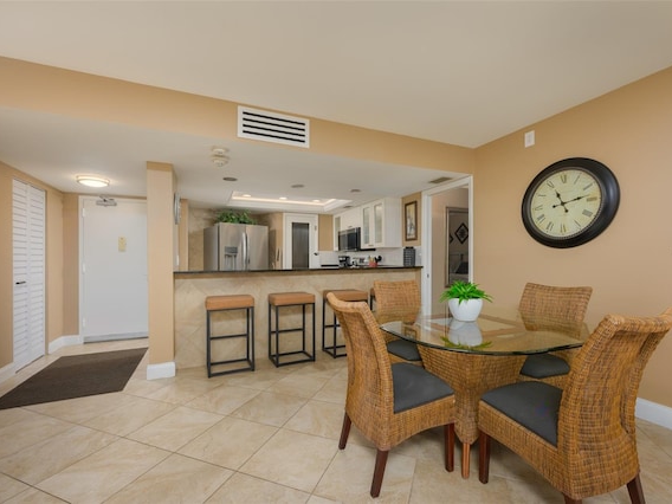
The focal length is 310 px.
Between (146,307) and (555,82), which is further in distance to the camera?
(146,307)

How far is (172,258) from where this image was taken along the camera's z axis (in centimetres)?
296

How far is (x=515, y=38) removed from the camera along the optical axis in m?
1.81

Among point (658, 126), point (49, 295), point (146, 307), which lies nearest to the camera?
point (658, 126)

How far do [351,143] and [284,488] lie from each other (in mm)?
2686

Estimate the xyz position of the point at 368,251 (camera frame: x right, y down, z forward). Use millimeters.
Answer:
(614, -11, 5848)

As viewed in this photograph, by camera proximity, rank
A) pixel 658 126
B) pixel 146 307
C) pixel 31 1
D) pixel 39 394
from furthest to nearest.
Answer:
pixel 146 307 > pixel 39 394 > pixel 658 126 > pixel 31 1

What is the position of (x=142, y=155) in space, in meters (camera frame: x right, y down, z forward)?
(-1.78, -0.89, 2.83)

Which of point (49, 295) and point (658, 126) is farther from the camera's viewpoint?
point (49, 295)

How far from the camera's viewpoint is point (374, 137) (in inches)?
122

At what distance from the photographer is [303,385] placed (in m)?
2.81

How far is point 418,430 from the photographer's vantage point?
5.04 ft

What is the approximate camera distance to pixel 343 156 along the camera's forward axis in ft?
9.70

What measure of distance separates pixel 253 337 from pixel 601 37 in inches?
137

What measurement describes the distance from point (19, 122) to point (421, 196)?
13.5ft

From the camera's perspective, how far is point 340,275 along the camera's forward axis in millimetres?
3930

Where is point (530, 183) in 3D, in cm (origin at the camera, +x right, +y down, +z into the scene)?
(187, -65, 296)

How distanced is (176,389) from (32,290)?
230cm

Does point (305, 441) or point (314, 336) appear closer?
point (305, 441)

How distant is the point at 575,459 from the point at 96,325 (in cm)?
531

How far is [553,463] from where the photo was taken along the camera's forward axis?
1221 mm

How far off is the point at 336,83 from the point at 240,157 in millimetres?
1204

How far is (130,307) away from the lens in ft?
14.8
